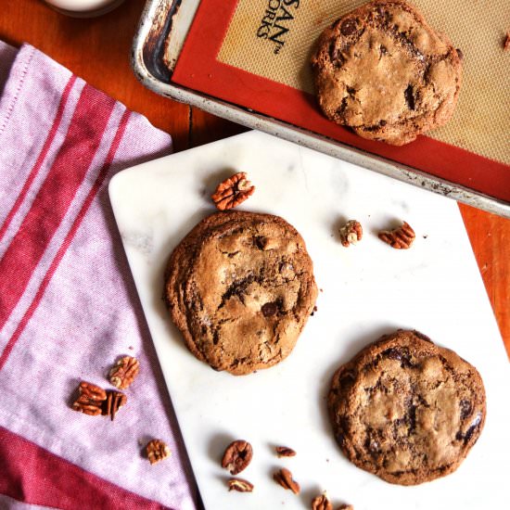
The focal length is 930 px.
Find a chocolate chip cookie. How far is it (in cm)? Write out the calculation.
Pixel: (240, 289)
Endpoints: (235, 373), (246, 213)
Apparent span = sqrt((246 - 235)^2 + (373 - 213)^2) = 160 px
Real span: about 9.1 cm
Depth = focal length * real span / apparent span = 930 * 9.1 / 160 = 52.9 cm
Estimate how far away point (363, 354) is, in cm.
52.8
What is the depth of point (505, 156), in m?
0.52
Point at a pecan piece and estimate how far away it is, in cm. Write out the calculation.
Pixel: (233, 191)
Endpoints: (215, 204), (248, 181)
Apparent span = sqrt((248 - 215)^2 + (204 - 181)^2) = 40 px
Real span: about 2.3 cm
Depth = focal length * real span / apparent span = 930 * 2.3 / 40 = 53.5 cm
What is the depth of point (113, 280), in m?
0.54
